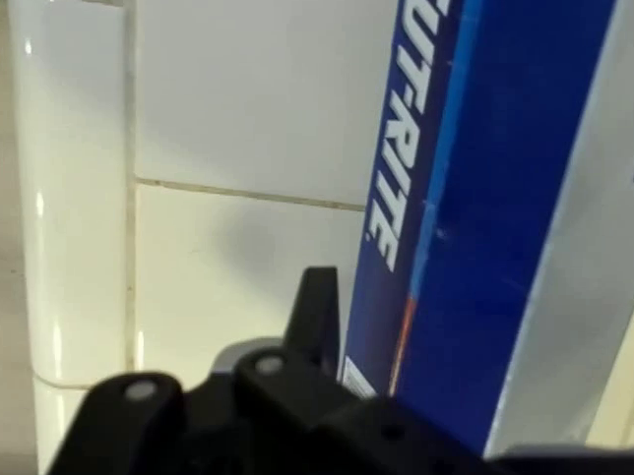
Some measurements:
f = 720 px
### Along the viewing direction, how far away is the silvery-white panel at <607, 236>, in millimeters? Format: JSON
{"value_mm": 151}

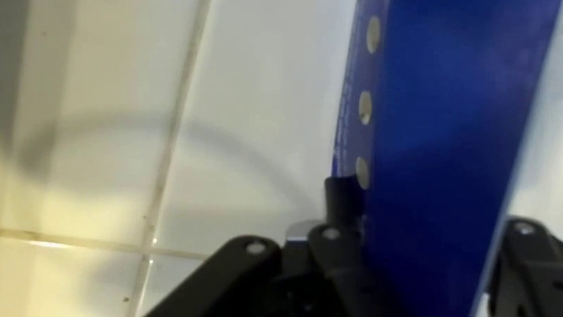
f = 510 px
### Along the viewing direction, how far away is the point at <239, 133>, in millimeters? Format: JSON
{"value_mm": 167}

